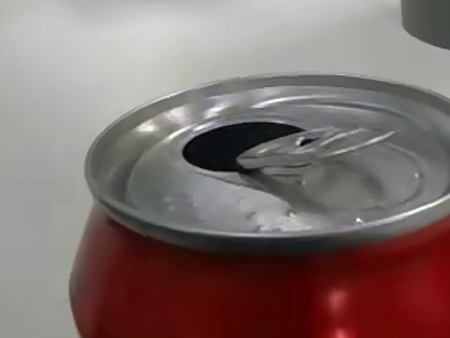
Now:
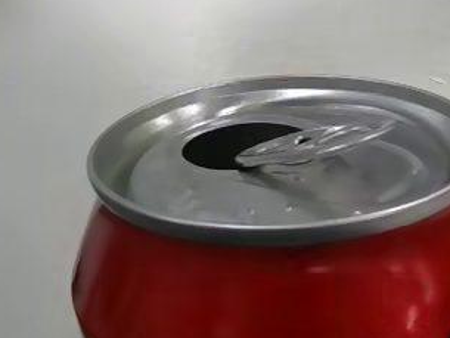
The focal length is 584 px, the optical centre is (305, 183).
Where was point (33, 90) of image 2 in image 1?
out of view
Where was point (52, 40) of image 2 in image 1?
out of view
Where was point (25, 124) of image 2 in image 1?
out of view
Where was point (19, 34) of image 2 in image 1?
out of view
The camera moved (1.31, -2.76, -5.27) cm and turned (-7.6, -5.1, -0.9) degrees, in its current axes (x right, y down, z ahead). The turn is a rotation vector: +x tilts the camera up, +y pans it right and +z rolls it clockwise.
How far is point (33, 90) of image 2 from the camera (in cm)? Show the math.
Same point in image 1: out of view, so can't triangulate
Depth by eye ≈ 45.0 cm
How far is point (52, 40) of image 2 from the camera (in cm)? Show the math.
Same point in image 1: out of view, so can't triangulate
Depth by eye ≈ 51.7 cm
